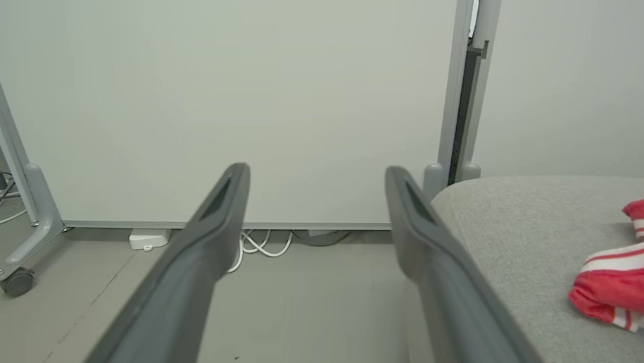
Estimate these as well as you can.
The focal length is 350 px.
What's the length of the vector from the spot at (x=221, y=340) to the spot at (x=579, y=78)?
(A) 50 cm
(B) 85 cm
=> B
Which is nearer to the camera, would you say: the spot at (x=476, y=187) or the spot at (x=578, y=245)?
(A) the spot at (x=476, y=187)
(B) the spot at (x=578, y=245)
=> B
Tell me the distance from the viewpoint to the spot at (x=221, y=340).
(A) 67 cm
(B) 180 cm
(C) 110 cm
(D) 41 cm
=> A
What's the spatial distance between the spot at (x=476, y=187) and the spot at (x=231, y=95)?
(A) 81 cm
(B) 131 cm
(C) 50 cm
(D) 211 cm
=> C
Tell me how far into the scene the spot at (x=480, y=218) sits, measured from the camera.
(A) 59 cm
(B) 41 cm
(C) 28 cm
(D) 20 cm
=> B
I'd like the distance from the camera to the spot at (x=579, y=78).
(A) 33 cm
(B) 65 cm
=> B
